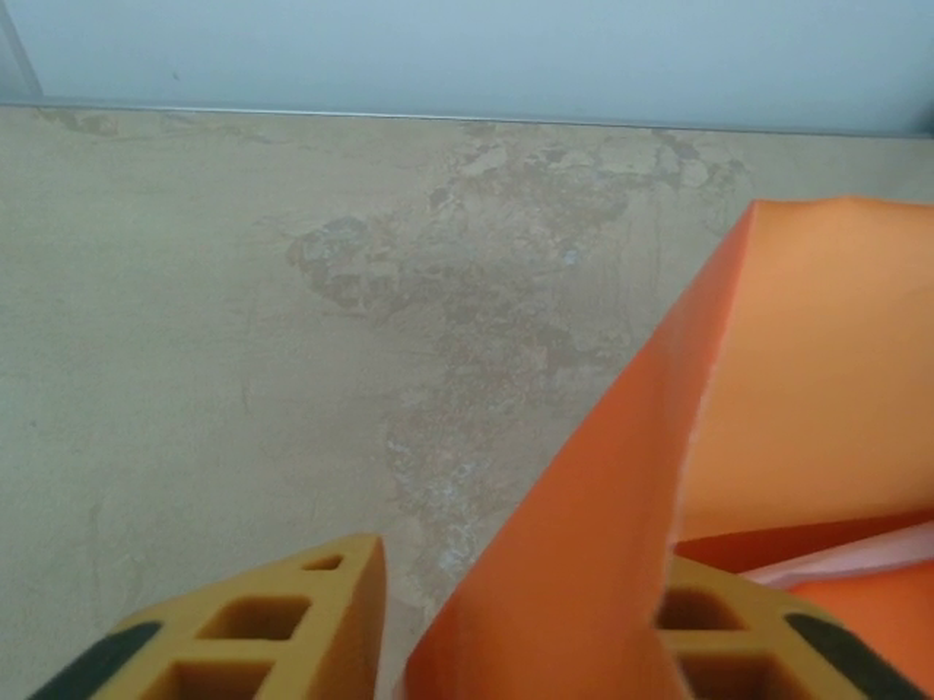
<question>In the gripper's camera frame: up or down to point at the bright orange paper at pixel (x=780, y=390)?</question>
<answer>up</answer>
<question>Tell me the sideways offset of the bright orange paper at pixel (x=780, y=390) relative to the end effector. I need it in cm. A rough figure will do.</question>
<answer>right by 5</answer>
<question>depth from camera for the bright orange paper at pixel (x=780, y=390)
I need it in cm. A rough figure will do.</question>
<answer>9</answer>
